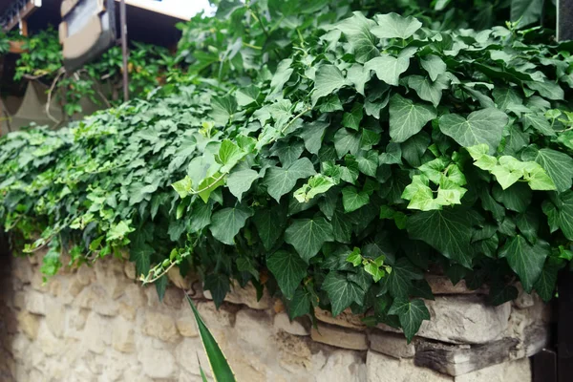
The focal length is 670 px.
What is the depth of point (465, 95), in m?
1.164
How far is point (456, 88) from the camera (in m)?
1.167
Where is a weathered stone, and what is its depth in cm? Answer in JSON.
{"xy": [462, 355], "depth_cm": 117.8}
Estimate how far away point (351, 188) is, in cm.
113.7
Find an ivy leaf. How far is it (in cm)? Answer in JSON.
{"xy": [444, 233], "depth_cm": 108.7}
